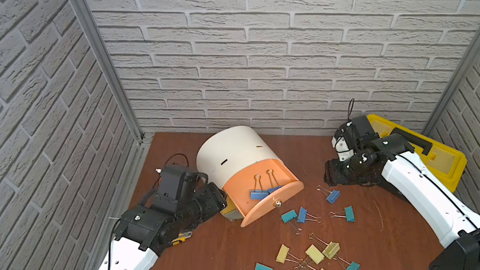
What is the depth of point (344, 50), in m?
0.986
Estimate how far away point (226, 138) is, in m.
0.900
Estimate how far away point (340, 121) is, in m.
1.226
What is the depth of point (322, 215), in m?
1.003
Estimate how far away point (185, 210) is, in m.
0.583
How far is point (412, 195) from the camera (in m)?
0.544
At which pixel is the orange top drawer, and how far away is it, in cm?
(239, 190), 84.3 cm
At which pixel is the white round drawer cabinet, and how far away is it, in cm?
(230, 149), 90.3 cm
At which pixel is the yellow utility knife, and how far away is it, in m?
(182, 237), 0.935 m
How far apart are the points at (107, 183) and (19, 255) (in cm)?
40.5
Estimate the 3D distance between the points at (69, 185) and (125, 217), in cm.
46.9
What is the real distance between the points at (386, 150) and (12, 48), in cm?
80.5
